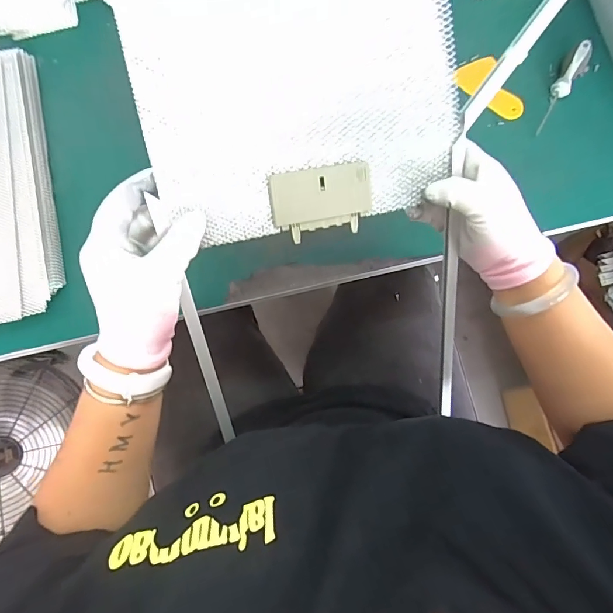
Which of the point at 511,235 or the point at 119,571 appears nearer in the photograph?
the point at 119,571

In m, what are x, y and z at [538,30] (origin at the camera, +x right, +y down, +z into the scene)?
(0.185, -0.221, 0.332)

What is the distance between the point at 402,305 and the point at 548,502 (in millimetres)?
434

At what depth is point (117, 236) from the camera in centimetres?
30.5

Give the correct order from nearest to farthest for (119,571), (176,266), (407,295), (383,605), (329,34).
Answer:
1. (383,605)
2. (119,571)
3. (176,266)
4. (329,34)
5. (407,295)

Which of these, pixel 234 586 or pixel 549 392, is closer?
pixel 234 586

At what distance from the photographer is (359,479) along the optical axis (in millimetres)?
278

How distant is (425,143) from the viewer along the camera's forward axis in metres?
0.353

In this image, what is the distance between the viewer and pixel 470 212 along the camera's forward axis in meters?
0.337

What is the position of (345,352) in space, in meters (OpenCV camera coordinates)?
(0.064, 0.075, 0.688)

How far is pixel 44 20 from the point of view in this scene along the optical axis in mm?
582

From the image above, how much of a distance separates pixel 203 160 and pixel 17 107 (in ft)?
1.187

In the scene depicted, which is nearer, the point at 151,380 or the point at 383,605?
the point at 383,605

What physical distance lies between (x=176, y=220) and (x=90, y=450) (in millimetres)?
198

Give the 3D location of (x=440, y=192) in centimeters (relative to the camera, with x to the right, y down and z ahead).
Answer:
(11.2, -9.6, 34.8)

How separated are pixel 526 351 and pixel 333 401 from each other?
23.9cm

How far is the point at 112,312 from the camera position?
1.039 feet

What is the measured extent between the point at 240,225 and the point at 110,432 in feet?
0.648

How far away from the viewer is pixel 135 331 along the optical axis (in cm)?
31.6

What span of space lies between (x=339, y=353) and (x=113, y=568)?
49.2 centimetres

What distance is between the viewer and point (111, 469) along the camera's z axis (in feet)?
1.127

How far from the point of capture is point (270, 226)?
0.339m

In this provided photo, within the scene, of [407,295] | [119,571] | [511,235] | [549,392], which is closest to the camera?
[119,571]
